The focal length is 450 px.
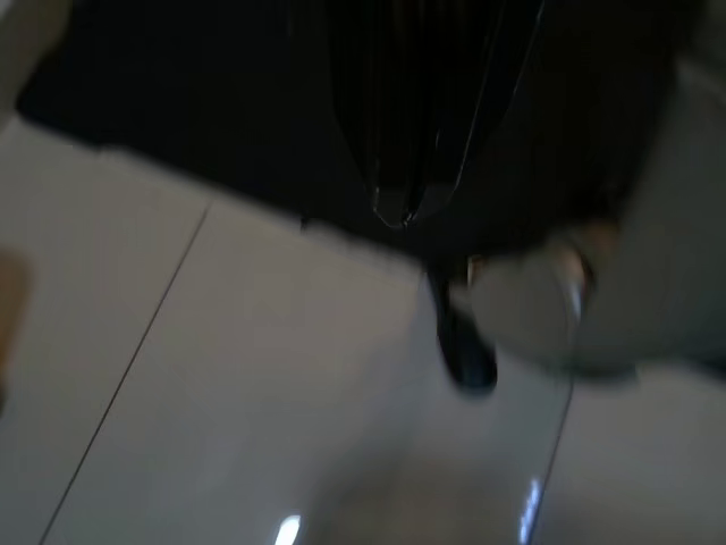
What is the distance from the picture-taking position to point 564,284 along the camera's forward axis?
0.920 ft

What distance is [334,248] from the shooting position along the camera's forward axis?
0.66 m

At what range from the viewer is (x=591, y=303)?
26.3 cm

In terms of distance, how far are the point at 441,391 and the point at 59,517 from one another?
534 mm

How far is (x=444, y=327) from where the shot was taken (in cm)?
63.2

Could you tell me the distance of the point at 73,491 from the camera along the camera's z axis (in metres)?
0.58

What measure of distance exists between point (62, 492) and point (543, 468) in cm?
65.1

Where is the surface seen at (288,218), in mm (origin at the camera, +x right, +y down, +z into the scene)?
(-113, -91, 665)

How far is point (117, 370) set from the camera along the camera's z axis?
2.033 ft

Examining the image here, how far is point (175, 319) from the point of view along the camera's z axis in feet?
2.09

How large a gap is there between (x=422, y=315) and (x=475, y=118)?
0.59 metres

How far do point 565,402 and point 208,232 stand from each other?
57.7 cm

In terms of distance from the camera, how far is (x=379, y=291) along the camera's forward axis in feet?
2.15

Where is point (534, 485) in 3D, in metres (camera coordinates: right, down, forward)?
(0.237, 0.286, 0.623)

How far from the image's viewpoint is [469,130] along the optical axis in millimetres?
74

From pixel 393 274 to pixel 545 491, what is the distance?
0.37m

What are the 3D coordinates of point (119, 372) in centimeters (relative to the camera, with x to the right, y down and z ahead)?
(-34.1, 12.9, 61.9)
